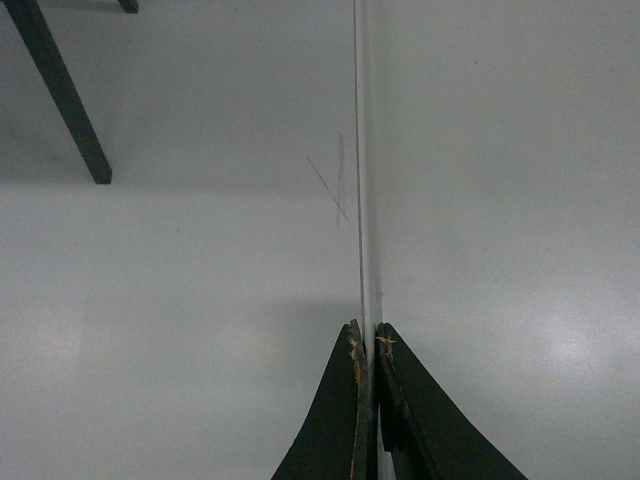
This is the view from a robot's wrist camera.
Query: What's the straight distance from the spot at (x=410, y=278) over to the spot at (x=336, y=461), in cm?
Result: 6.7 centimetres
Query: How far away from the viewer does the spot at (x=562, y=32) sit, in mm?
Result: 144 millimetres
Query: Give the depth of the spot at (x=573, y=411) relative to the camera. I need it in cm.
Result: 10.5 centimetres
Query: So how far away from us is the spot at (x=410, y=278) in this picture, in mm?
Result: 119 millimetres
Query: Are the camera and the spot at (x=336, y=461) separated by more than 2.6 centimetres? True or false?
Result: true
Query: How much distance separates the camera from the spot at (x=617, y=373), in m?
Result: 0.109 metres
